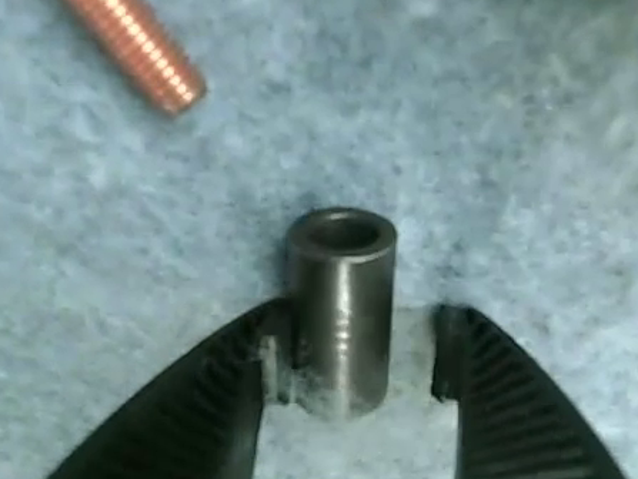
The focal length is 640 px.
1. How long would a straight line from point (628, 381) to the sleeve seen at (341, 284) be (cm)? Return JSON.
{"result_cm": 6.6}
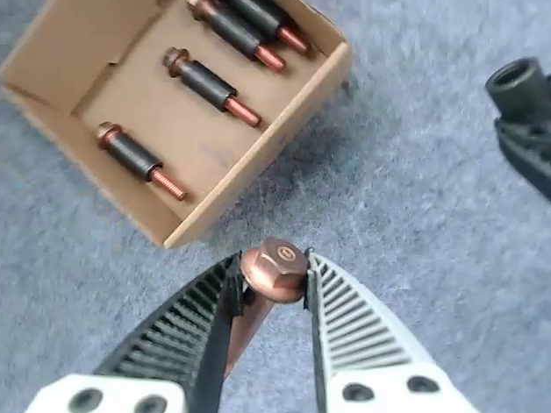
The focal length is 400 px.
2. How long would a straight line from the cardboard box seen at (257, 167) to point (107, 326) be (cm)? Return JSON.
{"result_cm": 16.5}
